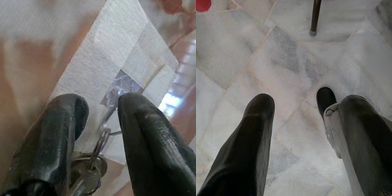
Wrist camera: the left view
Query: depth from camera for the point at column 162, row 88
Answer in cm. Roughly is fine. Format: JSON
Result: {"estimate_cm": 17}
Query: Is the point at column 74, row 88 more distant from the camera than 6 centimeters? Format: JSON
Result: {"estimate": true}
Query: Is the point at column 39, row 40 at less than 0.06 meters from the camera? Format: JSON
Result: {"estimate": false}
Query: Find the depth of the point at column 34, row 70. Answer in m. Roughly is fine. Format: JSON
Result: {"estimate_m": 0.09}
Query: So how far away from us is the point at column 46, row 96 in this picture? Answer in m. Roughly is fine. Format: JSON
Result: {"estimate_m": 0.10}
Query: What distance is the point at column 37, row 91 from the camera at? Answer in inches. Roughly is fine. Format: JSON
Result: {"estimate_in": 4}
